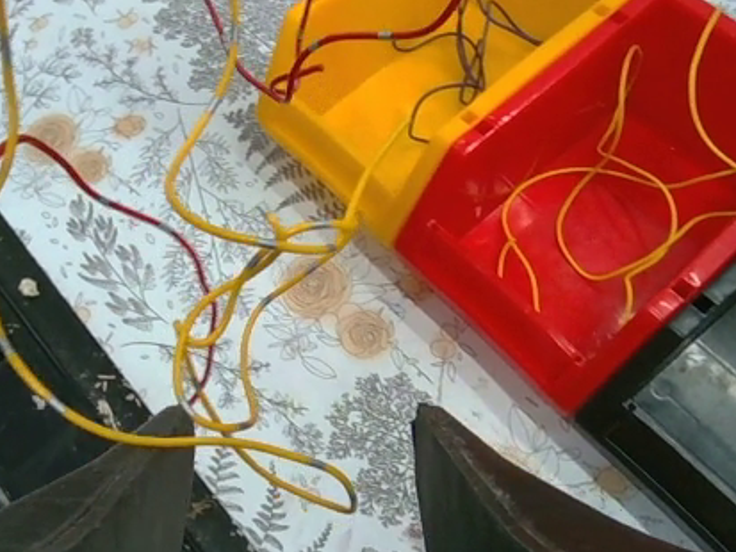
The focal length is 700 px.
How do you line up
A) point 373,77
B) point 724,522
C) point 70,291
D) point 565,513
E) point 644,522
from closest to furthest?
point 565,513 → point 724,522 → point 644,522 → point 70,291 → point 373,77

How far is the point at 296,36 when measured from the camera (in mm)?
382

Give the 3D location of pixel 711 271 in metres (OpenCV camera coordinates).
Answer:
(0.138, -0.001, 0.294)

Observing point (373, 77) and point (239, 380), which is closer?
point (239, 380)

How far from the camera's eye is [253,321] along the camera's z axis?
0.387 m

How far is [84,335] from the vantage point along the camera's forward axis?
16.02 inches

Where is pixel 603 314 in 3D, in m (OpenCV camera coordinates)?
(0.120, 0.020, 0.369)

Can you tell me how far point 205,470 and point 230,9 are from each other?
0.314 m

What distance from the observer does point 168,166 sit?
43.9 centimetres

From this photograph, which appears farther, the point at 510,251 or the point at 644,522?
the point at 510,251

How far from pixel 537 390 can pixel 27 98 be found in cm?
38.6

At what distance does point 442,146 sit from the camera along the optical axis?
13.16 inches

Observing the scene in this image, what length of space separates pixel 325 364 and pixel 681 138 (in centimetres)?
22.8

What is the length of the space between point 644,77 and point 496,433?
205mm

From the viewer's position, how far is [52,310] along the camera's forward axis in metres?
0.418

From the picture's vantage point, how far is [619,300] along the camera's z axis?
0.371 m

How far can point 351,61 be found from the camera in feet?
1.399

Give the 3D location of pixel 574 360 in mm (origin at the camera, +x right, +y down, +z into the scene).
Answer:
(91, 38, 316)

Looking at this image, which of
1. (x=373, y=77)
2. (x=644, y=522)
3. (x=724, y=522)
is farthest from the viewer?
(x=373, y=77)

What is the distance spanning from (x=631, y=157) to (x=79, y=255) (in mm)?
327

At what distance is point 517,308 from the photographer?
329 millimetres

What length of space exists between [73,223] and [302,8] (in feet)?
0.621

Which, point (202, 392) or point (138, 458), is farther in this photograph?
point (202, 392)
